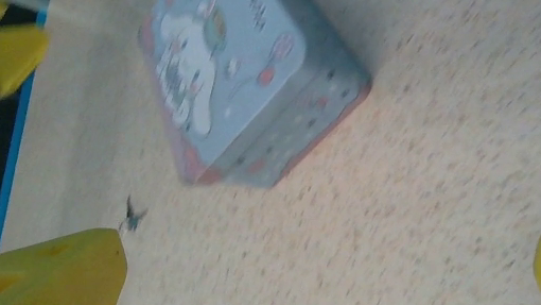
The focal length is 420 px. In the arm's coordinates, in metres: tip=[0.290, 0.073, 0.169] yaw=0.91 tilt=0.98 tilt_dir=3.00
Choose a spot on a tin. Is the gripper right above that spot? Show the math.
Tin: at (237, 57)
Going straight down, the gripper lands at: (513, 244)
Error right in the image ≈ -0.132 m
Error up in the image ≈ 0.114 m
Image right, in the arm's axes = (cos(yaw), sin(yaw)) = (cos(0.91), sin(0.91)) = (0.614, 0.790)
Image up, in the arm's axes = (-sin(yaw), cos(yaw)) = (-0.790, 0.614)
Move = error right × image right + error up × image up = -0.132 × (0.614, 0.790) + 0.114 × (-0.790, 0.614) = (-0.171, -0.034) m
Goal = tip + move = (0.290, 0.073) + (-0.171, -0.034) = (0.119, 0.039) m
Distance to move = √((-0.171)² + (-0.034)²) = 0.174 m
Lined up (within 0.02 m)? 0.174 ≥ 0.02, so no
